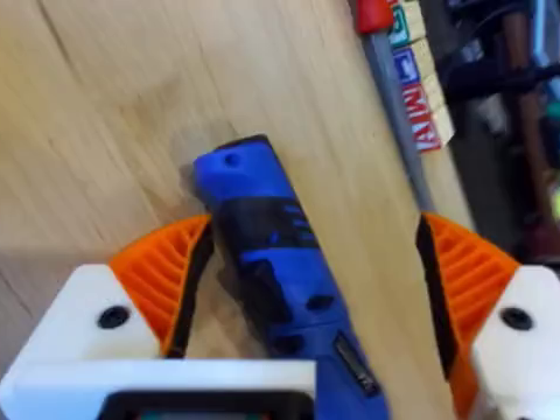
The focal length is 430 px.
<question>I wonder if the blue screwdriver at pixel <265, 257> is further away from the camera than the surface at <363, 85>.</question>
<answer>no</answer>
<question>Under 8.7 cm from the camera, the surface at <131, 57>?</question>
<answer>no</answer>
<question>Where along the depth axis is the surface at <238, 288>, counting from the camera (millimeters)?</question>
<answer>226</answer>
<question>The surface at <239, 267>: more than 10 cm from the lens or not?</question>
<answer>yes</answer>
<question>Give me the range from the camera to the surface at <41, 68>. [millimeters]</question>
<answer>166</answer>
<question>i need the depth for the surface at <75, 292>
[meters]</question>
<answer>0.164</answer>
